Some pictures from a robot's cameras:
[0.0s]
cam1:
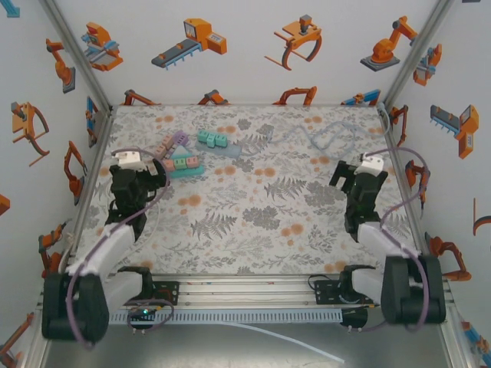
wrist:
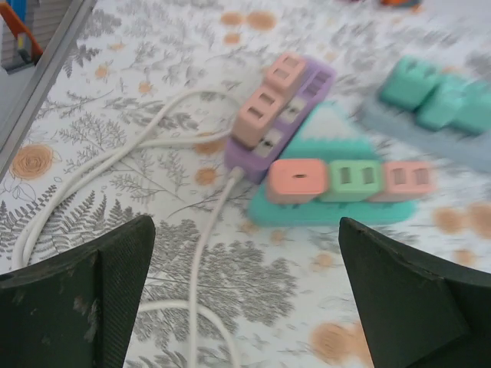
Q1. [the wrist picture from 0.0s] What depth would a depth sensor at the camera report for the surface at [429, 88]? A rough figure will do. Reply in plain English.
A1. Depth: 287mm.

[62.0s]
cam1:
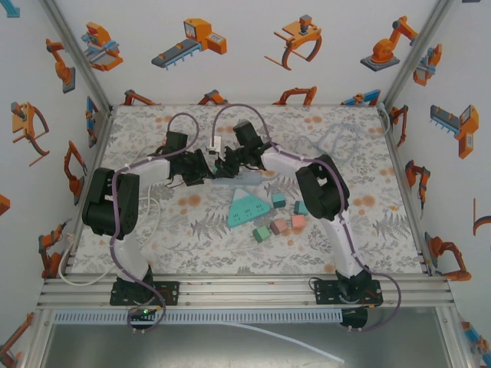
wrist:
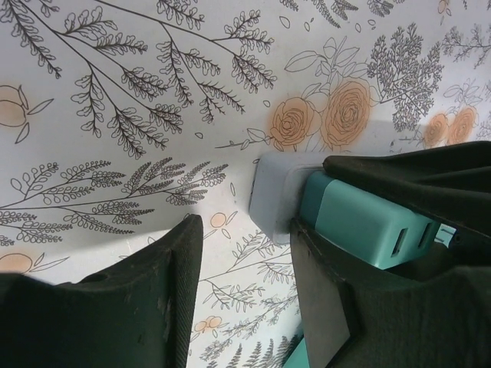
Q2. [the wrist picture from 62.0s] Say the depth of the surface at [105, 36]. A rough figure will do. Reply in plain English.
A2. It's roughly 104mm from the lens.

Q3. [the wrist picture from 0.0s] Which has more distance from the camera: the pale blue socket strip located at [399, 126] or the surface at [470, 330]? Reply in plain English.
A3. The pale blue socket strip located at [399, 126] is further away.

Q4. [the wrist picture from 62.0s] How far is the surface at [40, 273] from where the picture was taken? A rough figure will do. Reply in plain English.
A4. I'd say 125mm.

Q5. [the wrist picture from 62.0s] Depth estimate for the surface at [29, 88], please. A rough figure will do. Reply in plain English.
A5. Roughly 99mm from the viewpoint.

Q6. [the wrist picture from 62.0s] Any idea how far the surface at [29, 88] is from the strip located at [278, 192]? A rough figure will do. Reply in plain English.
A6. Approximately 105mm.

